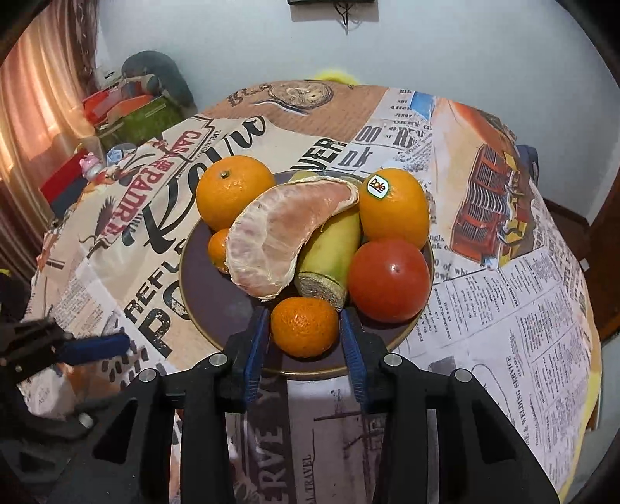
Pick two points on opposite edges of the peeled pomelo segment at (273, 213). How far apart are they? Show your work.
Actual size ≈ 4.0 cm
Edge pixels: (256, 198), (307, 241)
Apparent size = √((307 - 256)² + (241 - 198)²) = 67 px
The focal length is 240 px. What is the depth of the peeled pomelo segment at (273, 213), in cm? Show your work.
Depth = focal length × actual size / apparent size = 240 × 4.0 / 67 = 14.3 cm
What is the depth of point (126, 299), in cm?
17.5
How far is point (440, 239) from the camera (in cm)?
18.5
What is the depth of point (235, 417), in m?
0.114
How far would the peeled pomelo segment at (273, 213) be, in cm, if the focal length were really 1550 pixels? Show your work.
Depth = focal length × actual size / apparent size = 1550 × 4.0 / 67 = 92.5 cm
